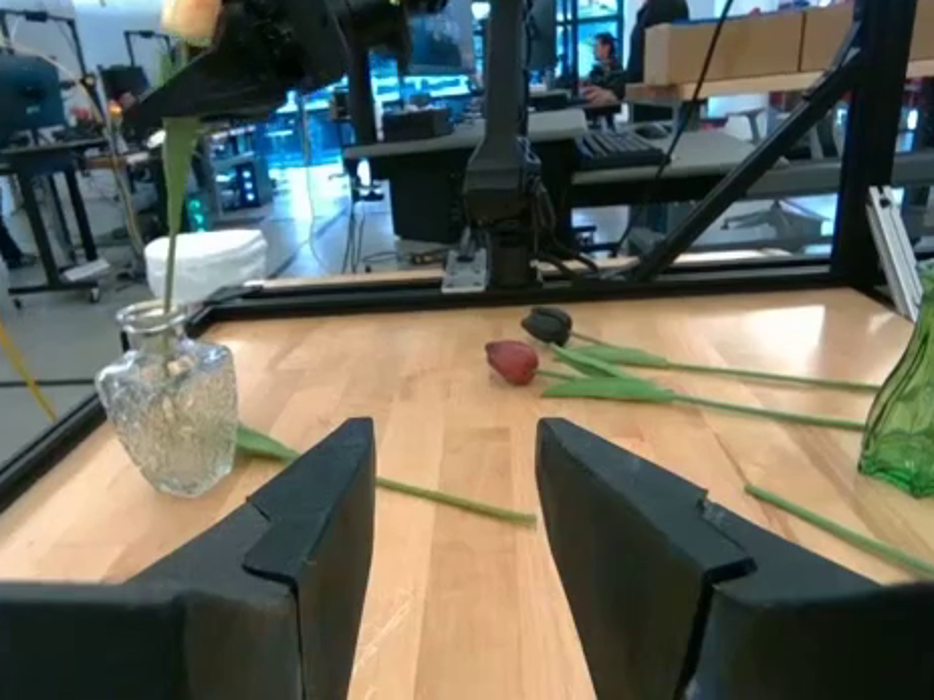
Input: Packing a shelf left to right in the order shown in the photo, does the green vase go in before or after the leaf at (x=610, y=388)?
Output: After
Input: Shove the green vase toward the leaf: does it go left or right in this picture?
Output: Left
